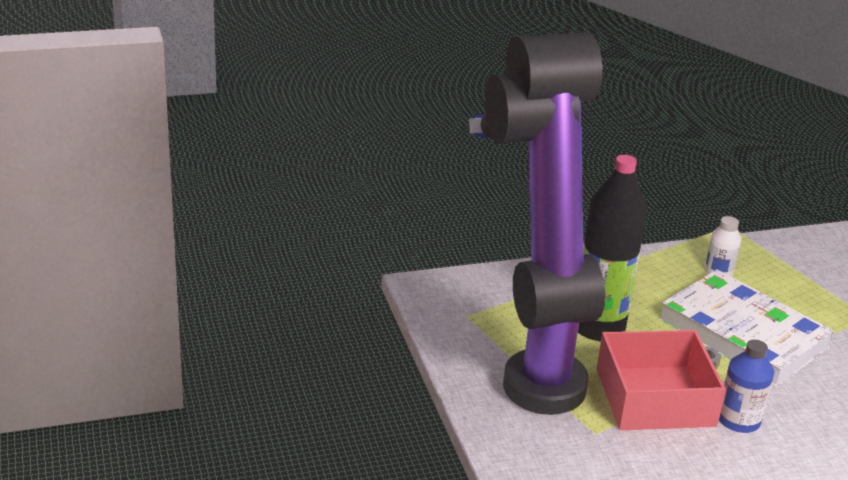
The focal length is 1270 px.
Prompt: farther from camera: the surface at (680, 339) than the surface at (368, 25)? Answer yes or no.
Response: no

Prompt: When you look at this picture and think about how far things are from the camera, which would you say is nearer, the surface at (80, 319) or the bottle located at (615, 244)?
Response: the bottle located at (615, 244)

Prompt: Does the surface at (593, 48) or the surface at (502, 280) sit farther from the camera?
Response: the surface at (502, 280)

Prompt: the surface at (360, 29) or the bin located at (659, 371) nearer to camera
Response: the bin located at (659, 371)

